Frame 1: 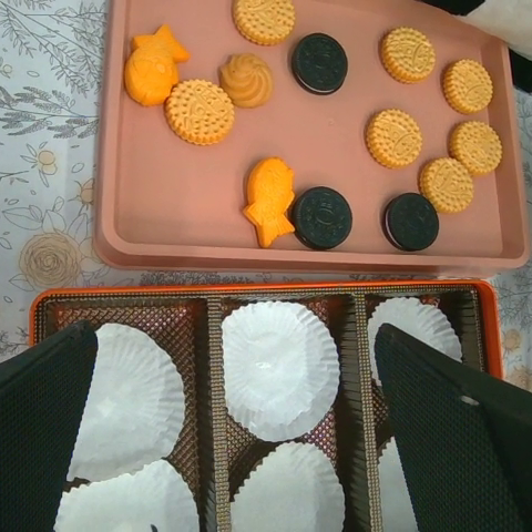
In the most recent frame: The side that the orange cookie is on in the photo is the right.
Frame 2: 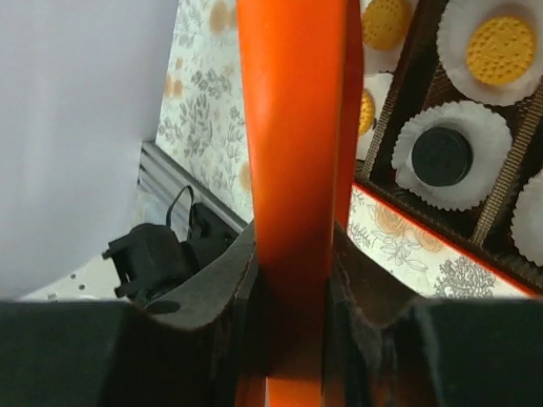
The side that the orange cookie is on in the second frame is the right.
